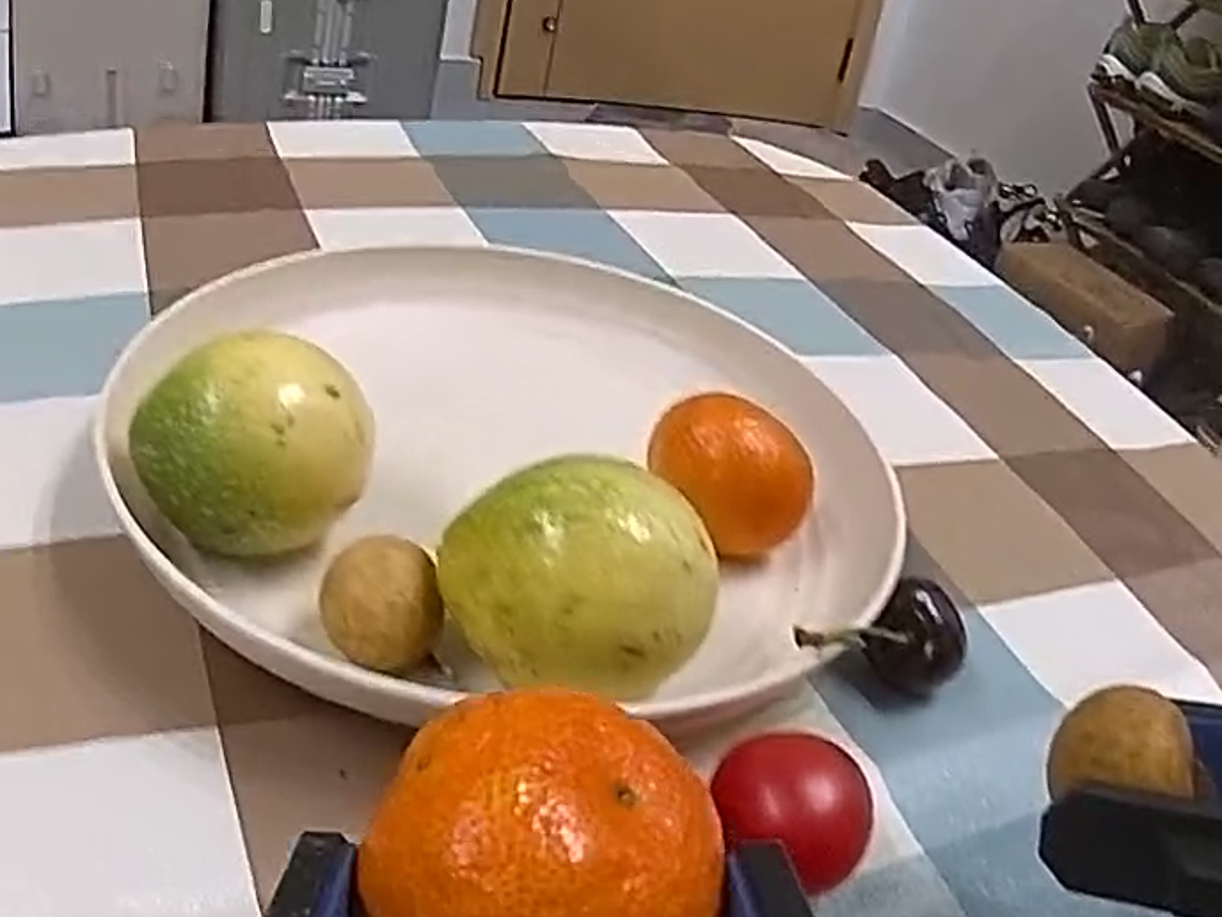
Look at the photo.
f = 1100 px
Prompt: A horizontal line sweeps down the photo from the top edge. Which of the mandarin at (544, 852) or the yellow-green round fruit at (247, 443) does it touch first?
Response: the yellow-green round fruit

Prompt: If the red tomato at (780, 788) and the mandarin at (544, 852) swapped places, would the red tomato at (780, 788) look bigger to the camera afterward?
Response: yes

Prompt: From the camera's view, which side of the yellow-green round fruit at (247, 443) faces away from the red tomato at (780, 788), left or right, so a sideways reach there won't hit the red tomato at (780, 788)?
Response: left

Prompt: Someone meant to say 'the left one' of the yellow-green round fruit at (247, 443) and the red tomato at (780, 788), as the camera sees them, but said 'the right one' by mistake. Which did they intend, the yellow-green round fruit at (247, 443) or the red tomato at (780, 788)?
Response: the yellow-green round fruit

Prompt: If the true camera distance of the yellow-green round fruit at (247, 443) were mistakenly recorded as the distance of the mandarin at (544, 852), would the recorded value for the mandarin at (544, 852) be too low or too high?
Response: too high

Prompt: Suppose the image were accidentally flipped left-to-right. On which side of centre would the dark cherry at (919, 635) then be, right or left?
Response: left

